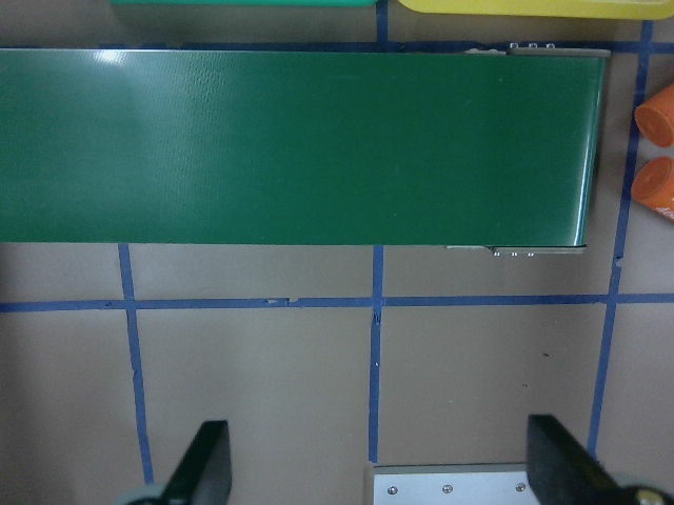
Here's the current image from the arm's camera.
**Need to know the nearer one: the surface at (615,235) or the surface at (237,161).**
the surface at (237,161)

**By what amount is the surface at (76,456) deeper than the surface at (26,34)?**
10.5 cm

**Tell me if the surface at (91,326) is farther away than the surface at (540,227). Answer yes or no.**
yes

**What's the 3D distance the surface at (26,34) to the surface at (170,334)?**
30.1 cm

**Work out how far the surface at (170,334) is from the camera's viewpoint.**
49.6 cm

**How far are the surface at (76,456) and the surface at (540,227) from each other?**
52.8 cm

